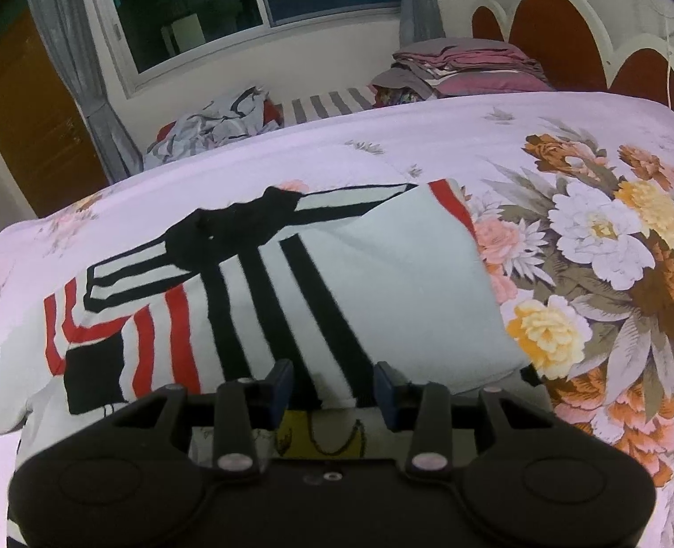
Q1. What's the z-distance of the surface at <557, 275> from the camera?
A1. 22.1 cm.

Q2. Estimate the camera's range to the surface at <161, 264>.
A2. 31.9 cm.

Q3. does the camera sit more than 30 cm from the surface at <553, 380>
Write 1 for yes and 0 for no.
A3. 0

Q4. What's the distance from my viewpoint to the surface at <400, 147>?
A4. 39.7 cm.

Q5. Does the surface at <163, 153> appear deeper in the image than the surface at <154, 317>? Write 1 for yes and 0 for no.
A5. 1

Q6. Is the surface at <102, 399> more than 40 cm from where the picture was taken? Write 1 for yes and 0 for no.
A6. 0

